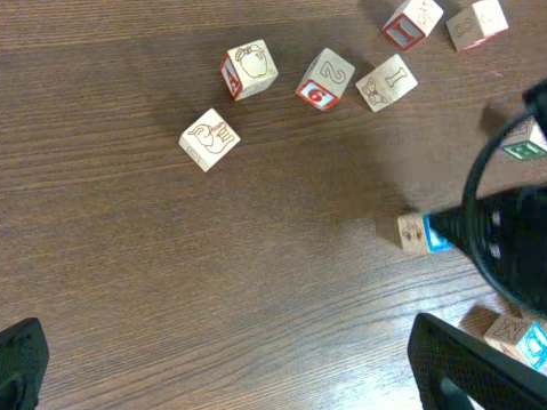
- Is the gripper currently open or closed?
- It is open.
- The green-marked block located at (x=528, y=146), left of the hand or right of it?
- right
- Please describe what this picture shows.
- Several small wooden blocks bearing printed symbols and coloured markings are scattered across a brown wood-grain surface, with dark gripper parts visible at the edges.
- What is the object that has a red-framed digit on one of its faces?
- A small wooden block.
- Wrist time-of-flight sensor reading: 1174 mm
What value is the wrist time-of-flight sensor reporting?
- 1174 mm
